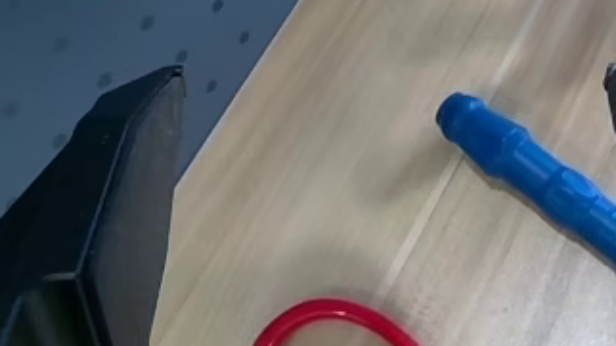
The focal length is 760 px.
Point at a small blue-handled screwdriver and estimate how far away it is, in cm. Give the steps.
Pixel: (500, 144)
Opposite edges: (532, 201), (561, 162)
Span in pixels = √((561 − 532)² + (201 − 162)²) = 49 px
True span ≈ 1.6 cm
Depth = focal length × true span / span in pixels = 760 × 1.6 / 49 = 24.8 cm
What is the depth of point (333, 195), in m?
0.282
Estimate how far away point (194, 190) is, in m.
0.295
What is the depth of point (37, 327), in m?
0.077
